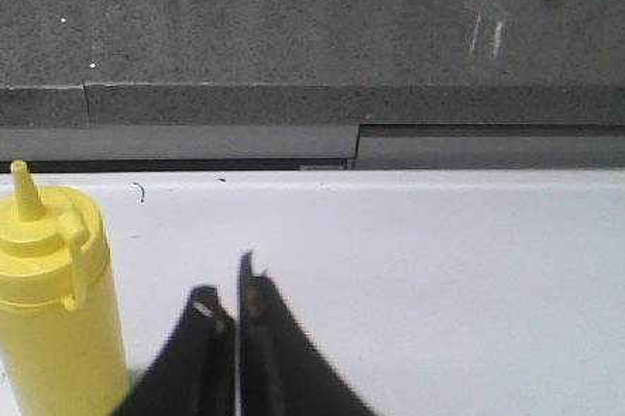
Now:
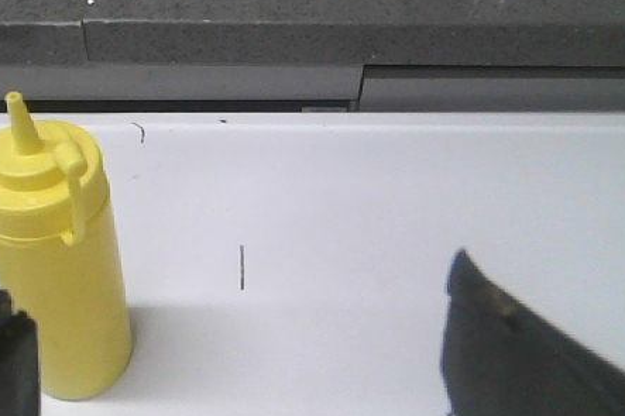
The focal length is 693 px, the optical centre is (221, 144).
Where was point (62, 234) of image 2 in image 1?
[63, 300]
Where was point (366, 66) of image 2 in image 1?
[361, 126]
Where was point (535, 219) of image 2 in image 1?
[532, 277]
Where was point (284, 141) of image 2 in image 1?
[282, 200]
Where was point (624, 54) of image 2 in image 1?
[613, 113]
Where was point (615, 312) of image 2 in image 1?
[615, 372]
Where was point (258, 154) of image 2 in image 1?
[257, 213]
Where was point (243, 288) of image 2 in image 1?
hidden
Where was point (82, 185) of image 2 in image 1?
[83, 252]
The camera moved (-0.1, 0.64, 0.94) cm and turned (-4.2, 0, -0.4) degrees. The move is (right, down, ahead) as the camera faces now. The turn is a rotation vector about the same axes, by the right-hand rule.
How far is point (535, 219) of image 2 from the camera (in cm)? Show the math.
In image 1: (532, 277)
Lens distortion: small
With the camera's turn undone = (532, 277) rotated by (4.2, 0, 0.4) degrees = (528, 227)
Disparity in y = 227 - 219 = 8 px, too small to triangulate
Depth by eye: about 50.3 cm
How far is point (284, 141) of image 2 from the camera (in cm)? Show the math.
In image 1: (282, 200)
Lens distortion: small
With the camera's turn undone = (282, 200) rotated by (4.2, 0, 0.4) degrees = (282, 150)
Disparity in y = 150 - 141 = 9 px, too small to triangulate
Depth by eye: about 56.4 cm
